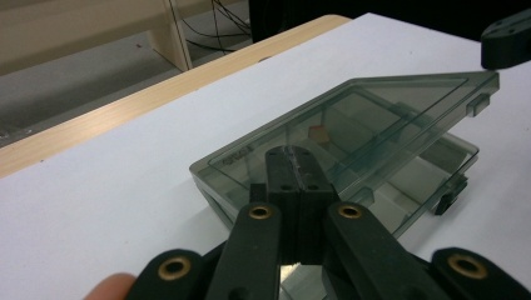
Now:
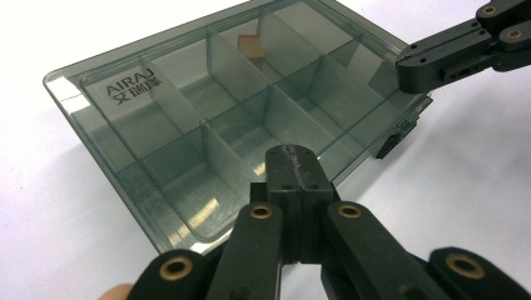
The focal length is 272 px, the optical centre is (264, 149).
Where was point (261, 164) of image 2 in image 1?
hidden
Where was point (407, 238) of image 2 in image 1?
hidden
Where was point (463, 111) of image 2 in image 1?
[523, 169]
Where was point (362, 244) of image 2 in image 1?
on the gripper
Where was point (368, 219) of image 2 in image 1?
on the gripper
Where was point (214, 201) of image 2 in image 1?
hidden
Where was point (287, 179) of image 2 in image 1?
on the gripper
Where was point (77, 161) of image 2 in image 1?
[202, 223]
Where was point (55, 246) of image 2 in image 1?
hidden
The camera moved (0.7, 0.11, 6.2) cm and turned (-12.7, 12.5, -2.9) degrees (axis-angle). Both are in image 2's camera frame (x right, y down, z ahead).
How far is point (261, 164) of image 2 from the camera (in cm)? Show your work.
Match in image 1: hidden, so can't triangulate
Depth by eye ≈ 17.9 cm
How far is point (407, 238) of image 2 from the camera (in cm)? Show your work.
Match in image 1: hidden, so can't triangulate
Depth by eye ≈ 16.7 cm
